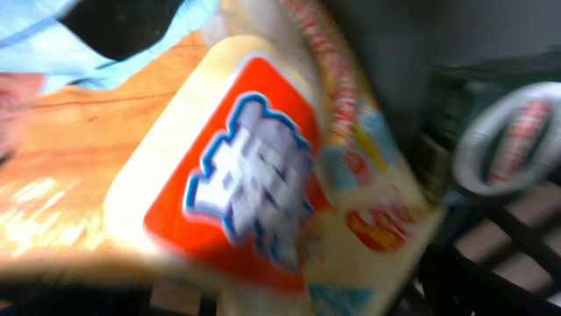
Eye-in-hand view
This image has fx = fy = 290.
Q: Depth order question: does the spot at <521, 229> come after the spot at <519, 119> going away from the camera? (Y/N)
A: Y
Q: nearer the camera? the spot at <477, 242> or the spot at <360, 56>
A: spot at <360, 56>
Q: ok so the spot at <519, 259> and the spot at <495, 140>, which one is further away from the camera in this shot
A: spot at <519, 259>
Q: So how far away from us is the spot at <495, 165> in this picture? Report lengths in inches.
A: 5.1
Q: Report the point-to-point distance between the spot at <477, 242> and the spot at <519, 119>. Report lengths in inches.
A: 3.4
